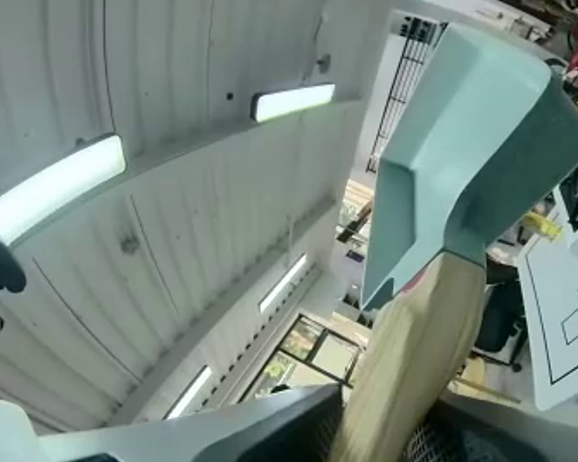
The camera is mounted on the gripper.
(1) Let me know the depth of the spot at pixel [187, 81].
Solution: It's roughly 71.3 in from the lens.
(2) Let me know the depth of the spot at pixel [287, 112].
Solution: It's roughly 89.2 in from the lens.
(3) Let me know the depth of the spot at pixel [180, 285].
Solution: It's roughly 104.3 in from the lens.
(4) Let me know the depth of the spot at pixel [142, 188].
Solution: It's roughly 75.0 in from the lens.
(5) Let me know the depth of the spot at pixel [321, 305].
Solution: It's roughly 200.1 in from the lens.
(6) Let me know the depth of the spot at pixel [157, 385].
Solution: It's roughly 99.8 in from the lens.
